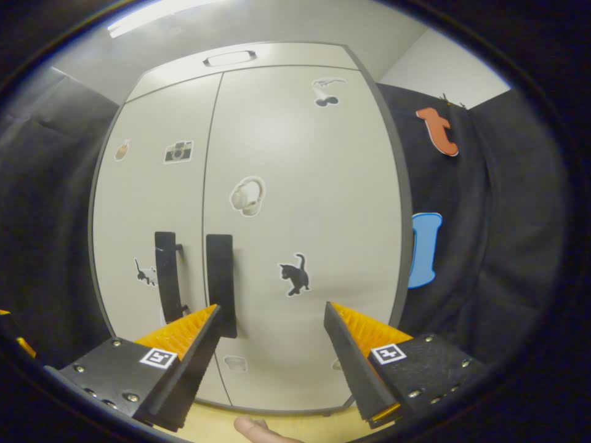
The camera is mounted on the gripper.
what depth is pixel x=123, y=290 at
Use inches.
8.6 in from the camera.
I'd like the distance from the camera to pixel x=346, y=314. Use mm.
Around 133 mm.
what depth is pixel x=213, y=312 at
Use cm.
Somewhere near 12.9 cm.
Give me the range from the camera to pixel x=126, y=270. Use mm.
Somewhere near 220 mm.
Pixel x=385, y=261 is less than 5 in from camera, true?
no
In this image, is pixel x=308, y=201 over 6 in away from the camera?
yes
